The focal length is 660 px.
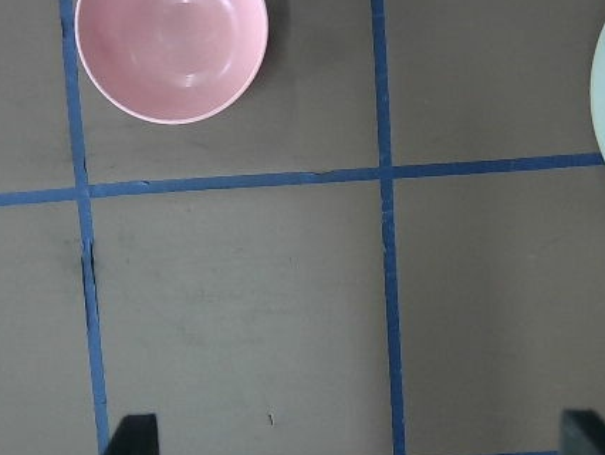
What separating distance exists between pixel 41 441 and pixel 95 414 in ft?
0.167

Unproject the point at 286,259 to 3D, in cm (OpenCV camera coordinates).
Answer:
(-1.3, 2.5, 52.5)

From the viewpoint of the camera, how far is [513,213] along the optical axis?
0.516 metres

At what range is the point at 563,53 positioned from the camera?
0.498 metres

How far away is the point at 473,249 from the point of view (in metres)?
0.521

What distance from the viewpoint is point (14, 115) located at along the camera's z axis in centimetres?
51.4

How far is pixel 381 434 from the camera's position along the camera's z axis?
1.783 feet

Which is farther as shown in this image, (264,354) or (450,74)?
(264,354)

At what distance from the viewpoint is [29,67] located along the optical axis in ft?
1.668

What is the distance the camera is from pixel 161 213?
20.56 inches

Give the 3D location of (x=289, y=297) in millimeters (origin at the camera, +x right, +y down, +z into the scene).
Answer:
(-11, 56, 530)

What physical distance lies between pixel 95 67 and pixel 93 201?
112mm

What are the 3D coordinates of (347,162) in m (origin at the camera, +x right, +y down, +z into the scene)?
(0.035, -0.051, 0.513)

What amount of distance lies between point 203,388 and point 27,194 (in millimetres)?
210

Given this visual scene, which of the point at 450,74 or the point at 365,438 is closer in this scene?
the point at 450,74

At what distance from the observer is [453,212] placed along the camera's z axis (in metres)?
0.517

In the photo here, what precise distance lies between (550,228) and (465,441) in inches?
7.30

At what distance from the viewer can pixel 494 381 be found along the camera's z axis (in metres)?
0.535

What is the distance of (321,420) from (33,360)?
239 mm

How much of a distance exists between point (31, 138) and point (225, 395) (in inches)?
10.11
